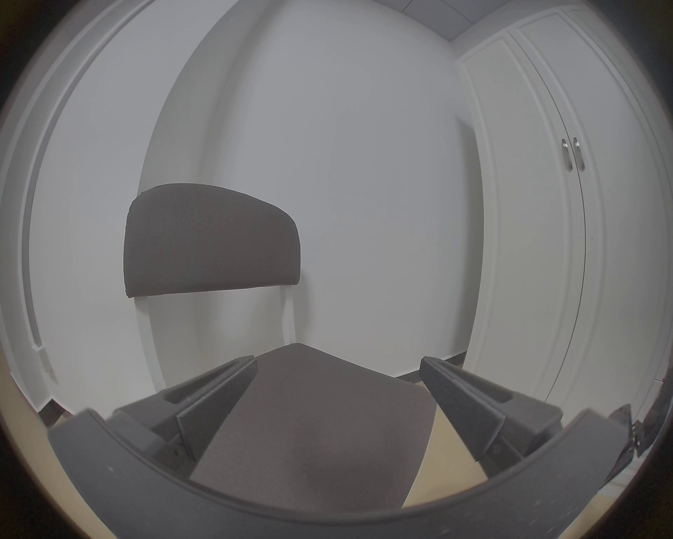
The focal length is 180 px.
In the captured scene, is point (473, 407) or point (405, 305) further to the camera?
point (405, 305)

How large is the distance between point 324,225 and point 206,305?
47.8cm

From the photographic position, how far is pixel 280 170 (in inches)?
21.58

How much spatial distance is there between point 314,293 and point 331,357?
271mm

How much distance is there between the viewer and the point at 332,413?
0.761 feet

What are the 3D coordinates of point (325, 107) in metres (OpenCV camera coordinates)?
(-0.045, -0.642, 0.565)

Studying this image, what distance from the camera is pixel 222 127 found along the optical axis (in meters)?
0.460

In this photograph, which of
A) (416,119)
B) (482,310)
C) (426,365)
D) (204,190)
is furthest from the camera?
(416,119)

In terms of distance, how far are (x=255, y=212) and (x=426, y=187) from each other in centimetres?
74.8

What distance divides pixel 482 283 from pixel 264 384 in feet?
2.689

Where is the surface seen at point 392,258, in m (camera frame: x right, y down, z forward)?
(0.223, -0.048, 0.717)

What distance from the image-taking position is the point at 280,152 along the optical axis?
1.774 ft

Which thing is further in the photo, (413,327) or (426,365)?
(413,327)

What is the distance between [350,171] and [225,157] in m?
0.445

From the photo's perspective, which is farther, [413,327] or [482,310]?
[413,327]

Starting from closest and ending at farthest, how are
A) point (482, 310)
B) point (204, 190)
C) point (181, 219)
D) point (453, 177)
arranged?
point (181, 219), point (204, 190), point (482, 310), point (453, 177)

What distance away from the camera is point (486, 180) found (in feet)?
1.859

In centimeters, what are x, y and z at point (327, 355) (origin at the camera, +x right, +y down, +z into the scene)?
(-2.2, 20.1, 40.3)

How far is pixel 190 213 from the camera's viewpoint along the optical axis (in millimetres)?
256

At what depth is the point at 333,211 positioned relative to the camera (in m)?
0.622

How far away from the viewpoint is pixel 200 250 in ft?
0.891

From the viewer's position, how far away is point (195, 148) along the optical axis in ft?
1.427

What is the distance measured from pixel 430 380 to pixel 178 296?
683mm
